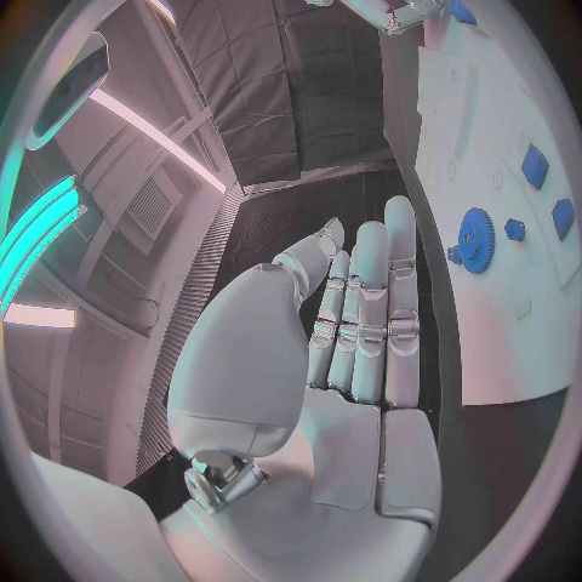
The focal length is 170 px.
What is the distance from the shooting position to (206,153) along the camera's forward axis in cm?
204.3

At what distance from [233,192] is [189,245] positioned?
25.42 inches

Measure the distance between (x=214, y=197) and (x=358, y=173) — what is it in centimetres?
159.9

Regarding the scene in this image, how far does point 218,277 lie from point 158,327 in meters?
0.696

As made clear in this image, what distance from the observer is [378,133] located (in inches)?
33.90

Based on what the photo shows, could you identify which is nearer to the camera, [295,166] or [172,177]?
[295,166]

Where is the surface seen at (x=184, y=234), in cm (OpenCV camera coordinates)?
(-121.1, -51.3, 154.9)

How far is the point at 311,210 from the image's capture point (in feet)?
3.376

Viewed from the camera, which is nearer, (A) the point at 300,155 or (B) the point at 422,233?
(B) the point at 422,233

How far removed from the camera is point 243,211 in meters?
1.316

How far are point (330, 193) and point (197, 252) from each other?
1.196m

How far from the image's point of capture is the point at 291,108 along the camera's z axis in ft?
2.681

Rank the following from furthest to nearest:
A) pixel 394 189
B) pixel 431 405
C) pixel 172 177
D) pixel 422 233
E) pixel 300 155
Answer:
pixel 172 177, pixel 300 155, pixel 394 189, pixel 431 405, pixel 422 233

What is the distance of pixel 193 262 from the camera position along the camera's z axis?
1.288m

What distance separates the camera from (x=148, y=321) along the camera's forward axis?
115.6 centimetres

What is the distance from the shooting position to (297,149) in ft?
3.492

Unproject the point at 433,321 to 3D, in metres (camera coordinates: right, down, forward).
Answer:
(0.603, 0.102, 0.563)

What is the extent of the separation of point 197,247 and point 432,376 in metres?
1.802

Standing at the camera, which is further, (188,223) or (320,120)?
(188,223)

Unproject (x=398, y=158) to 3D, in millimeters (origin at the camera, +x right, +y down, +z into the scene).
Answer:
(324, -336, 391)

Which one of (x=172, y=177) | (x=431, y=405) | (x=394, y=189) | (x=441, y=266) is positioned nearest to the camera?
(x=441, y=266)

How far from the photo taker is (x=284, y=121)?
35.03 inches

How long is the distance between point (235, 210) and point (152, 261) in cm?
102.7
